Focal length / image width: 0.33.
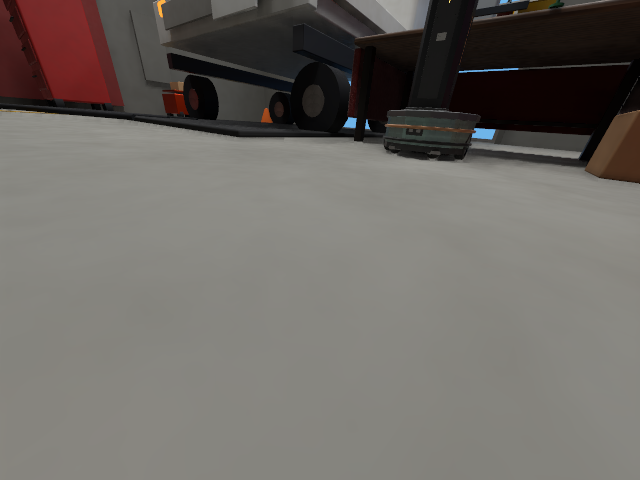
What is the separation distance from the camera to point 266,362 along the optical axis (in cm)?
16.2

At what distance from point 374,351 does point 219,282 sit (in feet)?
0.529

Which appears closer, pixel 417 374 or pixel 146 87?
pixel 417 374

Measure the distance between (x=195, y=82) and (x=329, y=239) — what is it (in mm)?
4842

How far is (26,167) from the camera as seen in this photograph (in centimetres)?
58.5

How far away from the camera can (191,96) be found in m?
4.034

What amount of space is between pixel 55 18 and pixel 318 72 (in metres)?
4.487

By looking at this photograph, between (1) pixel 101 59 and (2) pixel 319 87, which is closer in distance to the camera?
(2) pixel 319 87

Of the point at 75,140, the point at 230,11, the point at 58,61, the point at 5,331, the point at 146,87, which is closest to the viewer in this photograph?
the point at 5,331

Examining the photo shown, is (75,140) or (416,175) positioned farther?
(75,140)

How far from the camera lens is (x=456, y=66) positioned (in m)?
1.250

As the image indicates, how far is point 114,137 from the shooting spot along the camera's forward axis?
50.63 inches

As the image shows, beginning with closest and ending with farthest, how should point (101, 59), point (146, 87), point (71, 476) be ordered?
point (71, 476), point (101, 59), point (146, 87)

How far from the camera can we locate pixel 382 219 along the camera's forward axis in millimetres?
429

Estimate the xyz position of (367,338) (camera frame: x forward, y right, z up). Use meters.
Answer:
(0.186, 0.038, -0.079)

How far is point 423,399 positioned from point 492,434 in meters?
0.037

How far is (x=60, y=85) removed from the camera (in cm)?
379.4

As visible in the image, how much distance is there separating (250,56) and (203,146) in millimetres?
3723

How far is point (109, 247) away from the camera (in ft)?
0.919

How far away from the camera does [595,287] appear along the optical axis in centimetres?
27.5

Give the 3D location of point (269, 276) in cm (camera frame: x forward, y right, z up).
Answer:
(25.0, -5.5, -4.0)

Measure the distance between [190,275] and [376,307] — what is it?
0.193 meters

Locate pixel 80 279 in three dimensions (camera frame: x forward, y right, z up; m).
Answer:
(0.225, -0.233, -0.038)
